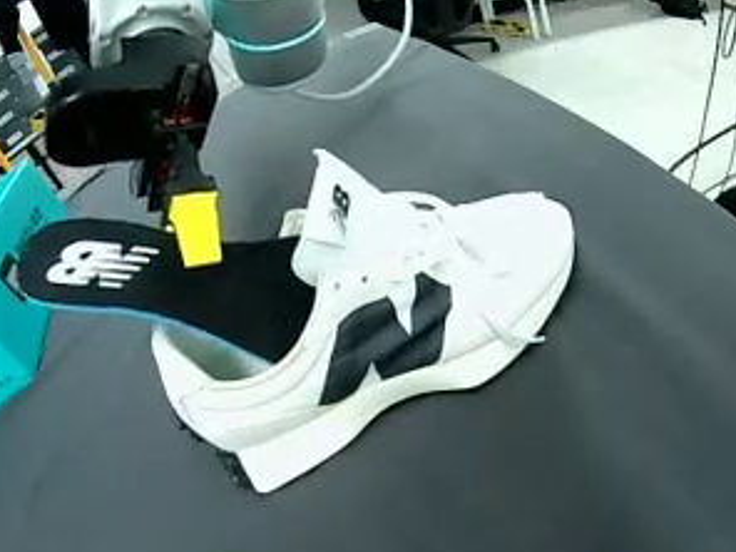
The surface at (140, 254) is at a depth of 0.278 metres.
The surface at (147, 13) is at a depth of 0.327 metres.
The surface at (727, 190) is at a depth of 0.761 metres.
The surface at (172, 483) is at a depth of 0.347 metres.
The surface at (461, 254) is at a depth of 0.309 metres.
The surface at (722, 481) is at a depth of 0.222 metres.
